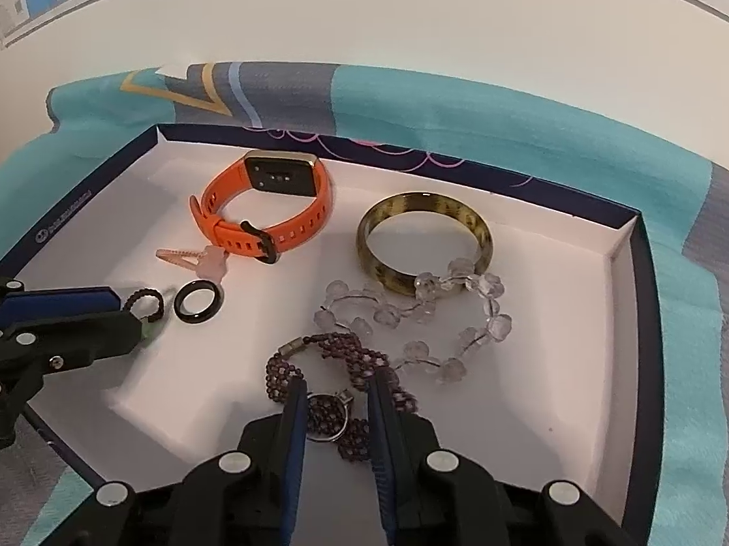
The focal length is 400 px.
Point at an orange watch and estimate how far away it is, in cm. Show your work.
Location: (298, 174)
Opposite edges: (214, 244), (321, 162)
Apparent size = √((321 − 214)² + (244 − 162)²) = 135 px
Physical size ≈ 6.7 cm
Depth = focal length × physical size / apparent size = 400 × 6.7 / 135 = 19.9 cm
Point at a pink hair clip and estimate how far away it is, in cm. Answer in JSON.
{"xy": [211, 263], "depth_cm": 18.1}
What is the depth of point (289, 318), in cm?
16.2
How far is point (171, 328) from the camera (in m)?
0.16
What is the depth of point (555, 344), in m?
0.14
